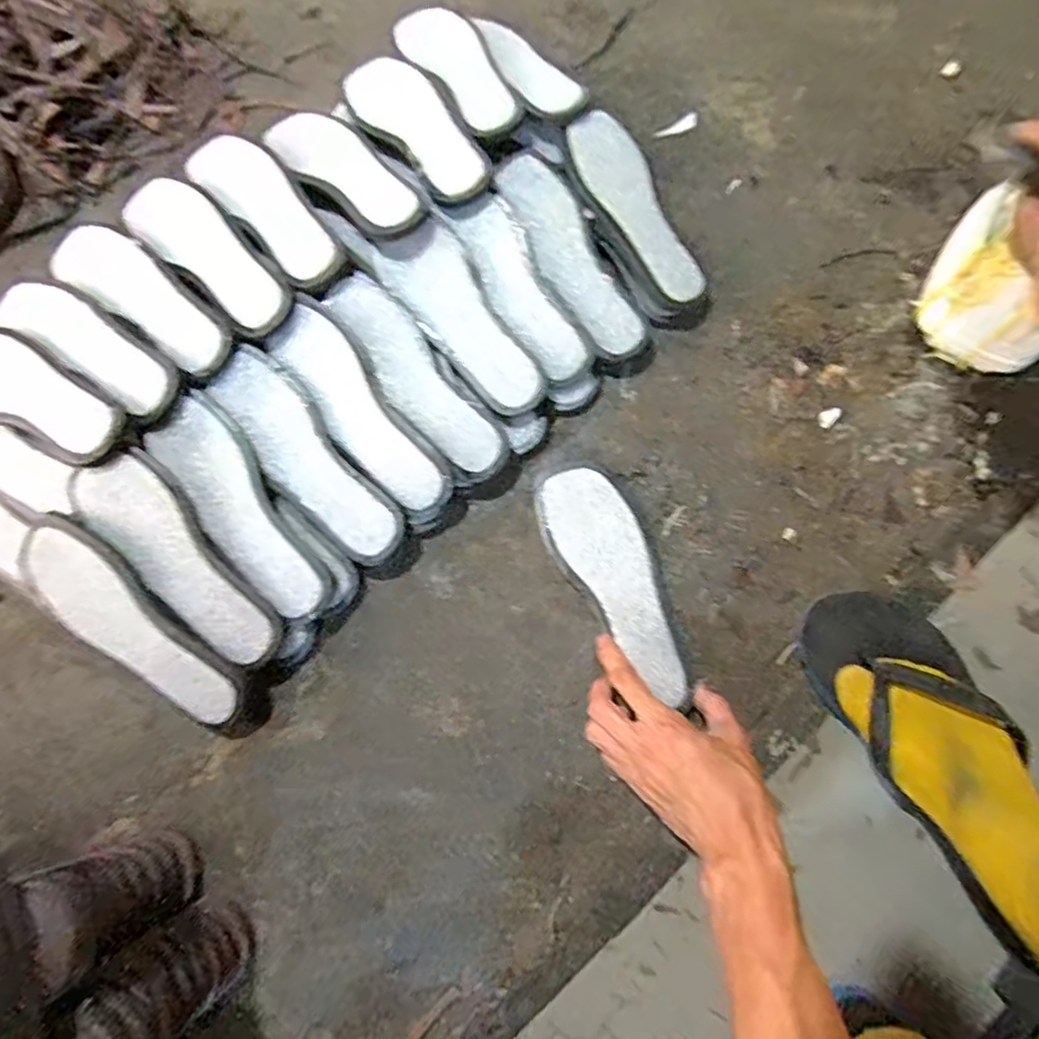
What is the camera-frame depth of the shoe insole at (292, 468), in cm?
56.0
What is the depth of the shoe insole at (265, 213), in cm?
59.7
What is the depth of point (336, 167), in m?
0.61
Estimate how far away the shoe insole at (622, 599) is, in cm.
55.2
